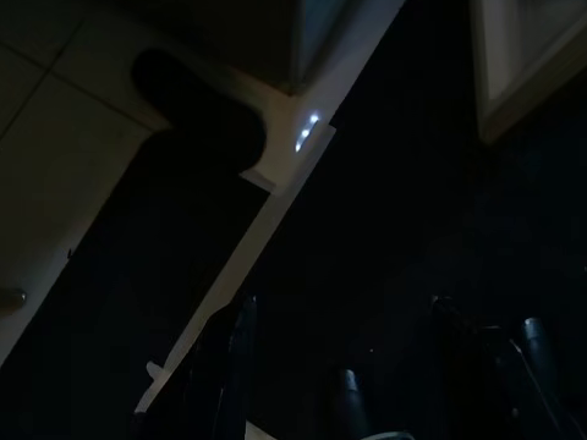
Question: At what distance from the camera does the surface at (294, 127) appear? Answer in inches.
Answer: Approx. 23.1 in

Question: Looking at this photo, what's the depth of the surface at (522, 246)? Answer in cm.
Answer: Approx. 55.7 cm

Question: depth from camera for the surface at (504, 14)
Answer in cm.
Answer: Approx. 51.6 cm

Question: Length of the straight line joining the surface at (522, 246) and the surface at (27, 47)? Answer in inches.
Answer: Approx. 24.5 in

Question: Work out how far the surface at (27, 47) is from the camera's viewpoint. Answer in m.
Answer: Approx. 0.604 m

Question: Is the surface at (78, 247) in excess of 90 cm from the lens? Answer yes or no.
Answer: No

